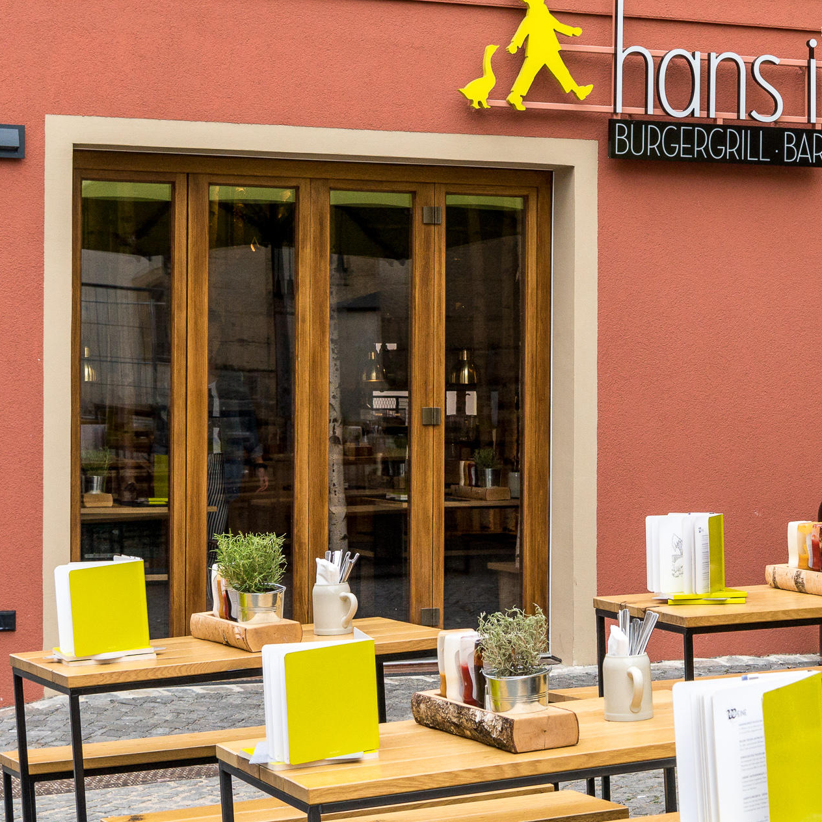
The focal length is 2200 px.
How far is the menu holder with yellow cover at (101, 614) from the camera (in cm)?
532.0
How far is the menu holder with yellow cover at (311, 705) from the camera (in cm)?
406.6
